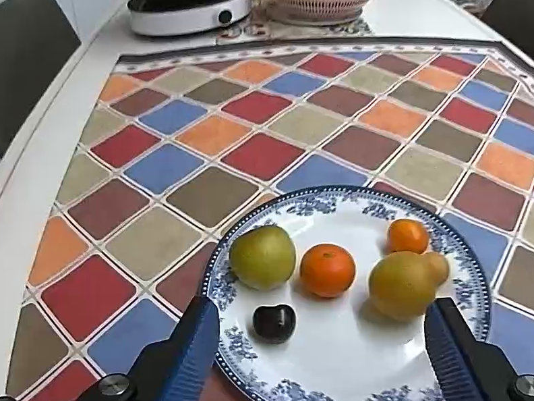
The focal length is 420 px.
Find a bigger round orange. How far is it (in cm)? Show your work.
Position in the image: (328, 269)
Opposite edges: (299, 271), (355, 271)
Span in the image = 355 - 299 = 56 px
Physical span ~ 4.0 cm
Depth = focal length * physical span / span in the image = 420 * 4.0 / 56 = 30.0 cm
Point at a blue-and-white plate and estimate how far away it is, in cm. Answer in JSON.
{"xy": [350, 370], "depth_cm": 26.1}
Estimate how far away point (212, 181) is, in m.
0.402
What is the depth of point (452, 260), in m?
0.324
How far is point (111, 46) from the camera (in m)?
0.675
